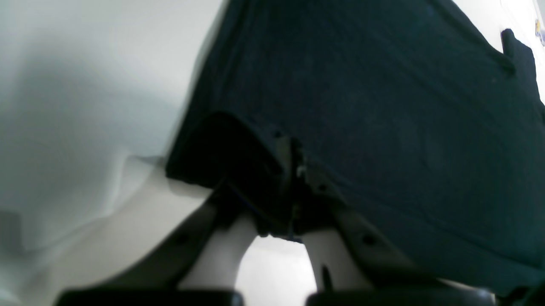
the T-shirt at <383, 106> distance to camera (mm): 243
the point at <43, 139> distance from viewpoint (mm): 122
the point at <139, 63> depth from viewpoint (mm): 148
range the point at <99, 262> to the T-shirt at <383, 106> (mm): 263
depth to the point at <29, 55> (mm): 126
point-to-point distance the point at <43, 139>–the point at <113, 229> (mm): 61
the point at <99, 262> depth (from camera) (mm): 123
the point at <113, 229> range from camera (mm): 128
